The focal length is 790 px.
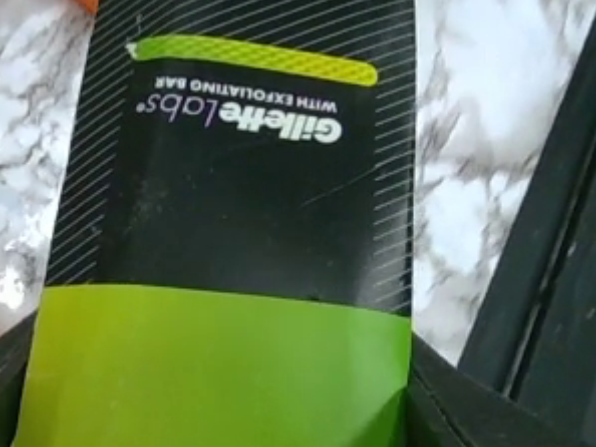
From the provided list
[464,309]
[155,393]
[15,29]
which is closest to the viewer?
[155,393]

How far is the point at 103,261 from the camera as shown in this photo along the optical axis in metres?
0.106

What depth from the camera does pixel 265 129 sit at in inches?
4.51

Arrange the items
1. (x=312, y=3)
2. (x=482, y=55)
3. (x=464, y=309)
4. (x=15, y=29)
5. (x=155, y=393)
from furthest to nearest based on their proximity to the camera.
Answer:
(x=482, y=55), (x=464, y=309), (x=15, y=29), (x=312, y=3), (x=155, y=393)

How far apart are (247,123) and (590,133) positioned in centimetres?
42.5

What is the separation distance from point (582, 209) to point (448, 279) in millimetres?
107

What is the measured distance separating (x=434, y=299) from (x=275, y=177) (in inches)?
12.36

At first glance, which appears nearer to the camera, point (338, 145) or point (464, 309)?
point (338, 145)

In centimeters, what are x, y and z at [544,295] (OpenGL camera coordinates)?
(13.6, -4.0, -44.4)

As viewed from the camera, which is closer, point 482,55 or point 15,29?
point 15,29

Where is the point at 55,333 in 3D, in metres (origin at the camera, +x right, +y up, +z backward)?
(-0.032, -0.015, -0.103)

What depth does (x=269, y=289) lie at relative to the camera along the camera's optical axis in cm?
10.6

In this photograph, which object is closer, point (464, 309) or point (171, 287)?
point (171, 287)

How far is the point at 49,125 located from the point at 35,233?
55 mm

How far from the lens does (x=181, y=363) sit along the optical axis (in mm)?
101

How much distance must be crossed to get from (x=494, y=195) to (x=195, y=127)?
0.359 metres

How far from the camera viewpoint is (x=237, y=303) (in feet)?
0.345

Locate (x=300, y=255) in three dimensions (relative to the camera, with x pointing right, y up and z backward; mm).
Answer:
(0, -4, -109)

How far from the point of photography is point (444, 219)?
1.420 feet

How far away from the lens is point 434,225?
0.429 metres

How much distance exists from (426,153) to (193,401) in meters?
0.359

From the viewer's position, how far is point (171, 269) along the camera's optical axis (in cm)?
10.6

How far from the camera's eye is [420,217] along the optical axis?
0.428 metres
